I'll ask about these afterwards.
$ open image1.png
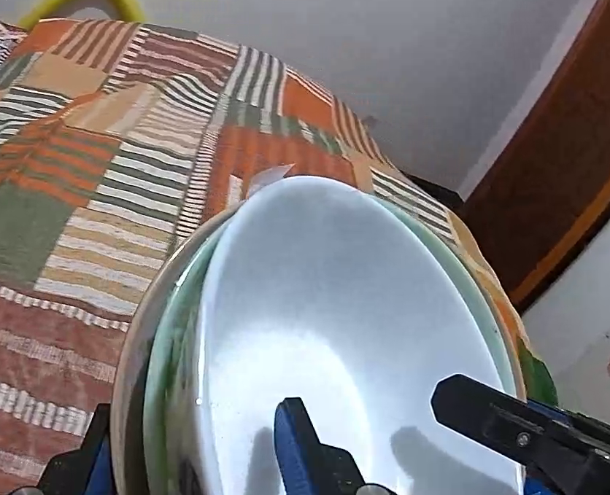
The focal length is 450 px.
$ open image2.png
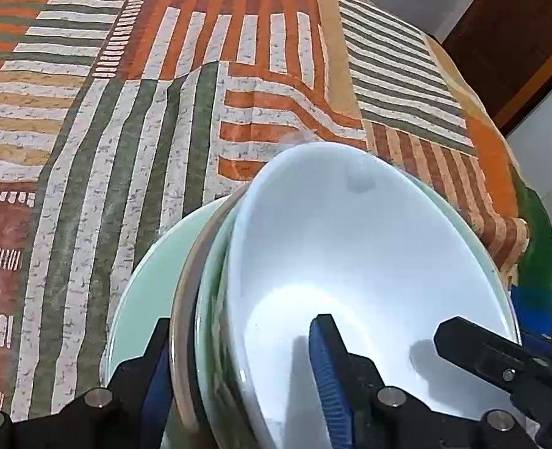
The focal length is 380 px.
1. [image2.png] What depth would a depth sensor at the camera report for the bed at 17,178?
Around 0.175 meters.
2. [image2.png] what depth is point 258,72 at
Around 0.237 meters.
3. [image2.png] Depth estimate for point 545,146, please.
Around 1.096 meters.
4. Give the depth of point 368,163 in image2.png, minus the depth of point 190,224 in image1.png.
-0.243 meters.
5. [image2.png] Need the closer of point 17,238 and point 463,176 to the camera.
Point 17,238.
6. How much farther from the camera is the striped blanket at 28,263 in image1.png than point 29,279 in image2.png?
0.117 meters.
